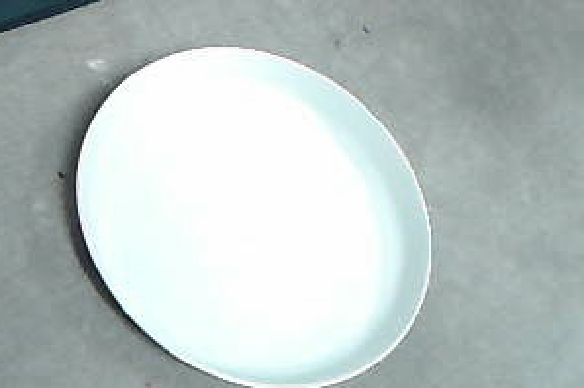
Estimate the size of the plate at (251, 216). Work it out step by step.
Real span ≈ 19.0 cm
Opposite edges: (119, 84), (387, 353)
Span in pixels = √((387 - 119)² + (353 - 84)²) = 380 px
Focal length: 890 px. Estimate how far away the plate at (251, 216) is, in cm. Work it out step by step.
Depth = focal length · real span / span in pixels = 890 · 19.0 / 380 = 44.5 cm
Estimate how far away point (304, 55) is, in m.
0.512
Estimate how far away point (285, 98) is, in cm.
48.5
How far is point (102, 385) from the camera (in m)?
0.400
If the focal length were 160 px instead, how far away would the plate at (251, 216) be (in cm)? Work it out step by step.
Depth = focal length · real span / span in pixels = 160 · 19.0 / 380 = 8.0 cm
